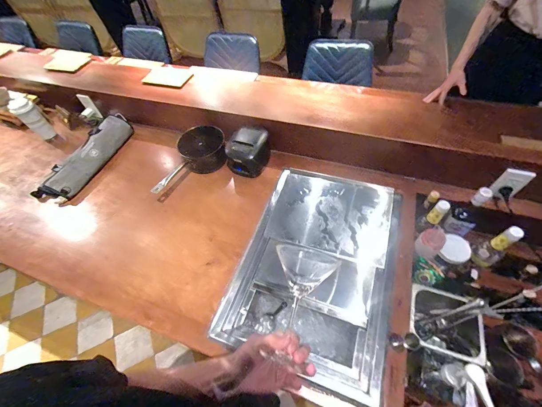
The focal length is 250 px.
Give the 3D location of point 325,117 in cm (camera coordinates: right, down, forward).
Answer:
(19.6, -30.7, 90.8)

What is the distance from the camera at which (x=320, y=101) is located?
97.9cm

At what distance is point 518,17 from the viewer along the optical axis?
963mm

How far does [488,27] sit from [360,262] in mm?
1118

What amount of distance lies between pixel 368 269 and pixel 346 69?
1.132 meters

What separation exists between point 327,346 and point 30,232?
1099 millimetres

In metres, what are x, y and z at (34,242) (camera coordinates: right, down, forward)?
(-0.817, 0.135, 0.881)

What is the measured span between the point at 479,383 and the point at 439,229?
0.354 m

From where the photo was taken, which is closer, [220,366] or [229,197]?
[220,366]

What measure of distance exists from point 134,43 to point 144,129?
107.2 centimetres

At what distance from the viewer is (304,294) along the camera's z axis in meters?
0.740

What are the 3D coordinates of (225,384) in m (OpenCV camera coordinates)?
(-0.070, 0.275, 0.388)

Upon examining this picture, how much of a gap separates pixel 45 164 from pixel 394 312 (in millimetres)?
1496

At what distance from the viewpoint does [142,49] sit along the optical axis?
1.848 metres

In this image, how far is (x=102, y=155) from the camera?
1.058 m

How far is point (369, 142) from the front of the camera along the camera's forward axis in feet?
2.946

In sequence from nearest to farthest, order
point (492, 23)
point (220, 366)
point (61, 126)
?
point (220, 366) < point (492, 23) < point (61, 126)

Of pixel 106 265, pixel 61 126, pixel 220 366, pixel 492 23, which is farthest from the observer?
pixel 61 126

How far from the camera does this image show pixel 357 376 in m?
0.614

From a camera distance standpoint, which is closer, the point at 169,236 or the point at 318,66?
the point at 169,236

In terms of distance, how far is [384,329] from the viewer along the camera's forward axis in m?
0.644

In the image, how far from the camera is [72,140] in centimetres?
122.7
